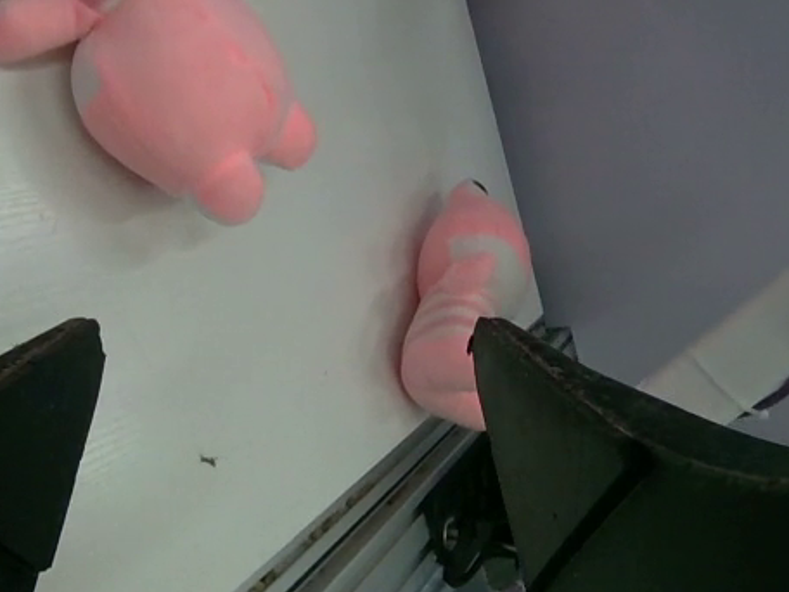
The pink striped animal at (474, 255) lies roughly 370 mm from the fingertips.
